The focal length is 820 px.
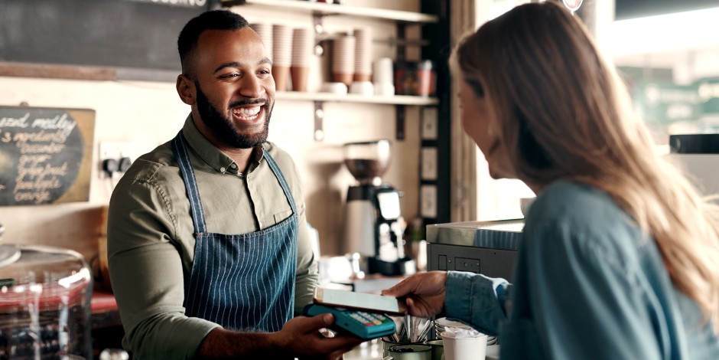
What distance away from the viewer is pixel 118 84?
141 inches

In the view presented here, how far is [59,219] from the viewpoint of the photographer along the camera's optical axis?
3.45 meters

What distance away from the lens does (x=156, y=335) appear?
67.7 inches

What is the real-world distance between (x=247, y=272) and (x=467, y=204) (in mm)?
2558

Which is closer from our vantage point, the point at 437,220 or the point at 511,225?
the point at 511,225

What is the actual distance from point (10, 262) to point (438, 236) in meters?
1.03

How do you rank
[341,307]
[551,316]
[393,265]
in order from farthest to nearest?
[393,265] → [341,307] → [551,316]

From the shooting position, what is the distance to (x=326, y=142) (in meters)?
4.31

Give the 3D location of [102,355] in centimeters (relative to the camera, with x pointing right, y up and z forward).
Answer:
(-95, -65, 301)

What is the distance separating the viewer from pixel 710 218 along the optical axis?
1199 mm

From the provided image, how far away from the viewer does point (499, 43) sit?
1120mm

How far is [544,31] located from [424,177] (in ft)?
11.8

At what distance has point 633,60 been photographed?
6570 mm

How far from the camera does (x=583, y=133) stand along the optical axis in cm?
105

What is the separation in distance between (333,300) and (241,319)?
1.67 feet

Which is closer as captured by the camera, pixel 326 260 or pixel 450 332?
pixel 450 332

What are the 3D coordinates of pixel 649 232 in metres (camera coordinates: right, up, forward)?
(0.36, -0.06, 1.01)

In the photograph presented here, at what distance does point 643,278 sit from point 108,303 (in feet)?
8.49

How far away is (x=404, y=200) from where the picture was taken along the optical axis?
15.4 ft

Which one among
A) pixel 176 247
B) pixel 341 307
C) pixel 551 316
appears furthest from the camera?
pixel 176 247

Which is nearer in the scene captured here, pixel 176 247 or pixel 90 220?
pixel 176 247

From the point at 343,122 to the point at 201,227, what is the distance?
2.52 metres

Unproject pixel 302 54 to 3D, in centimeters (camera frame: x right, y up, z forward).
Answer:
(-28, 61, 399)
